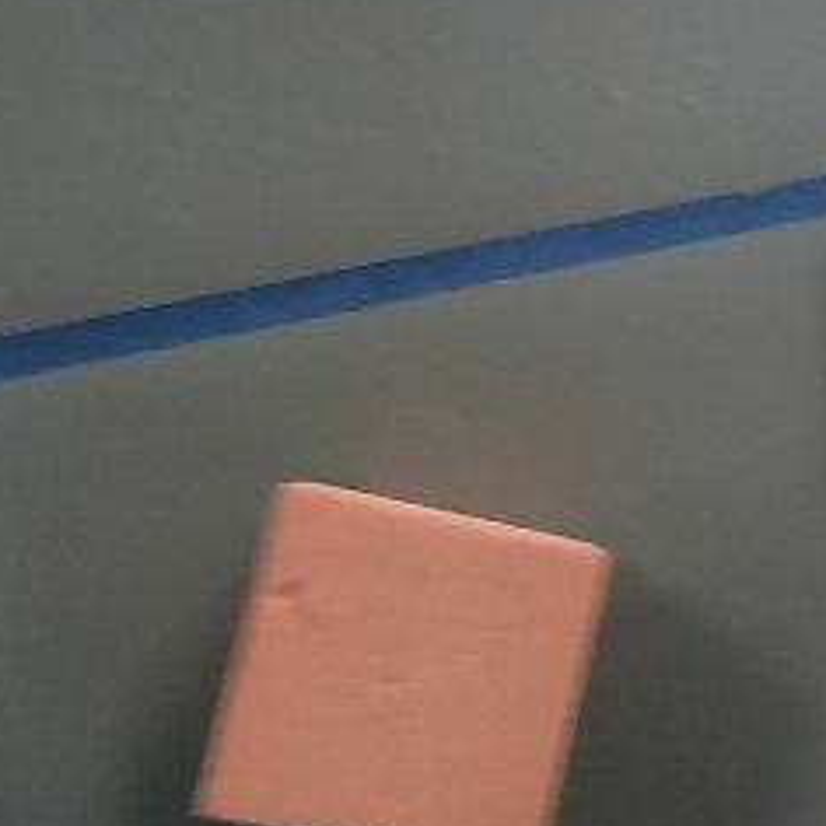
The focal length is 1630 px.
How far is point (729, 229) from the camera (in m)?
0.374
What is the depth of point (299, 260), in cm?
36.0
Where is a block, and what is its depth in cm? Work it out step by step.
Pixel: (404, 698)
Edge pixels: (237, 644), (575, 718)
Apparent span = sqrt((575 - 237)**2 + (718 - 644)**2) = 346 px
True span ~ 6.4 cm
Distance from the camera = focal length * true span / apparent span = 1630 * 6.4 / 346 = 30.2 cm
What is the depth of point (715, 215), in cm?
37.4
